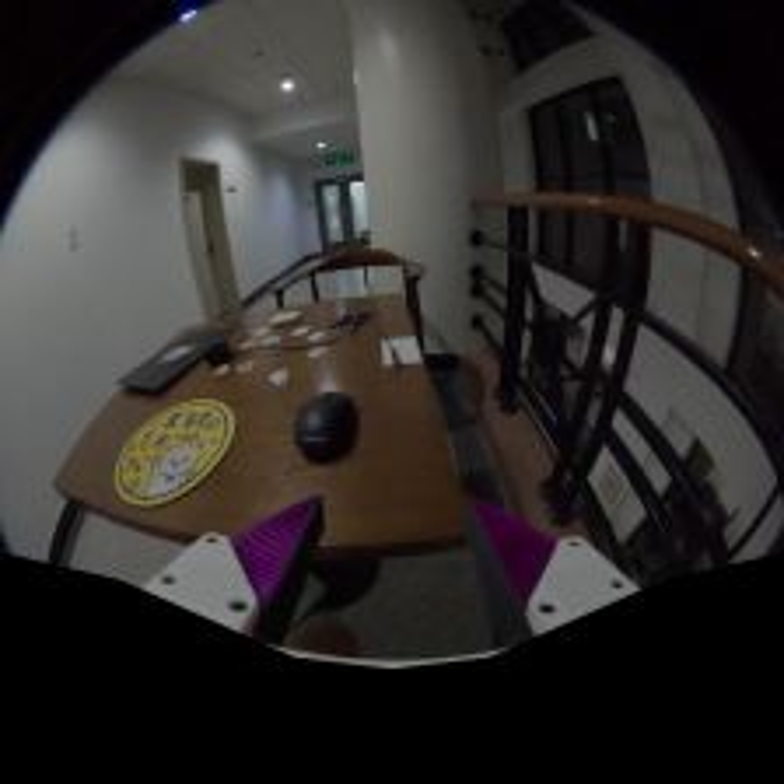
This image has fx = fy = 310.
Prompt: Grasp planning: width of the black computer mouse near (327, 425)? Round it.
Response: 0.07 m

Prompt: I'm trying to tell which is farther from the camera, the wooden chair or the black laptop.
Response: the wooden chair

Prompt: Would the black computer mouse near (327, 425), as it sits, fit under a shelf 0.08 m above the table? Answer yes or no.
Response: yes

